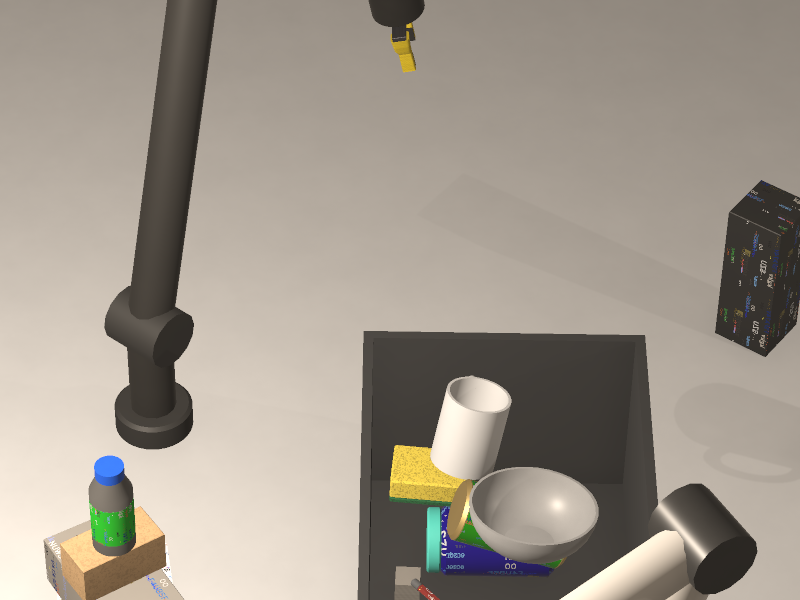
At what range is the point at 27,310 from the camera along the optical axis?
3603mm

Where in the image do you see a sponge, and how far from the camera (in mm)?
[420, 478], 3258 mm

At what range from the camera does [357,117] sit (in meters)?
3.877

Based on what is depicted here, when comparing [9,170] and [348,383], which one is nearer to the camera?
[348,383]

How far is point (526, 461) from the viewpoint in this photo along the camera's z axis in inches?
133.09

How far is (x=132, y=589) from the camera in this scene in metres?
3.159

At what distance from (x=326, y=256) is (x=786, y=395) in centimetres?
58.0

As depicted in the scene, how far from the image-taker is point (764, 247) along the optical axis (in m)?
3.461

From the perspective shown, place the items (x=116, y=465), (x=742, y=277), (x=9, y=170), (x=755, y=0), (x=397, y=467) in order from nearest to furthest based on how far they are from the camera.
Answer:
(x=116, y=465), (x=397, y=467), (x=742, y=277), (x=9, y=170), (x=755, y=0)

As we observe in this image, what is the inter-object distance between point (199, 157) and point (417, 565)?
737mm

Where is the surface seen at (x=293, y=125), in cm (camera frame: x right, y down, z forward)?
(-13.4, -22.0, 386.3)

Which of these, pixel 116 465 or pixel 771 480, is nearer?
pixel 116 465

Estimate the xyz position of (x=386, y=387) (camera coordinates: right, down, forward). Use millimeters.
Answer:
(-15, 94, 3305)

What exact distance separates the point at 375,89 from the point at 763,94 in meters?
0.497

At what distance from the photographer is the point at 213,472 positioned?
3.412 meters

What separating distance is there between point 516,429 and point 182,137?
49.2cm

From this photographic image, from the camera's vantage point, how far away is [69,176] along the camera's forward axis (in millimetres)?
3784

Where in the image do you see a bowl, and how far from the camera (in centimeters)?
(532,514), 317.4 centimeters

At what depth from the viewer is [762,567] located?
331.8 centimetres
